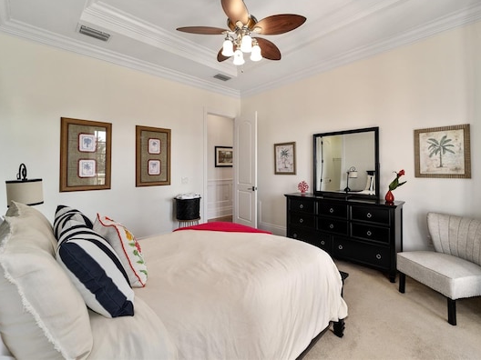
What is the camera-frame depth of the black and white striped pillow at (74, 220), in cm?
146.7
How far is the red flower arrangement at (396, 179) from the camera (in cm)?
282.1
